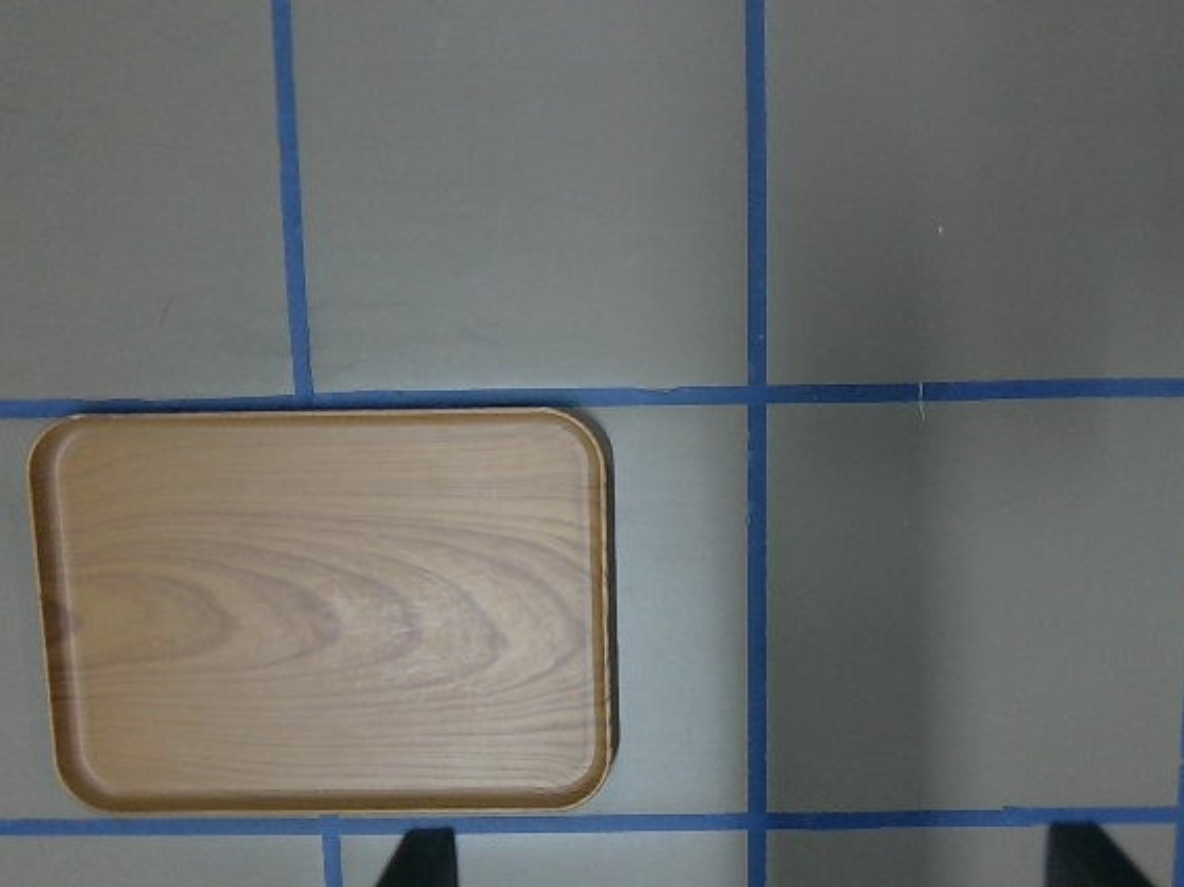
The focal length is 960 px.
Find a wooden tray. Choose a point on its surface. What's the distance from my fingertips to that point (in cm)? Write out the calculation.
Where the fingertips would meet: at (744, 846), depth ~ 16.0 cm
Wooden tray: at (312, 611), depth ~ 52.8 cm
Forward = object depth - fingertip depth = 52.8 - 16.0 = 36.8 cm
Right of the fingertips ~ -21.0 cm
Down from the fingertips ~ 0.5 cm
Distance = sqrt(forward**2 + right**2 + down**2) = sqrt(36.8**2 + (-21.0)**2 + 0.5**2) = 42.4 cm
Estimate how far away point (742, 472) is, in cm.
51.8
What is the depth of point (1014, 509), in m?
0.519
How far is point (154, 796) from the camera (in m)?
0.542
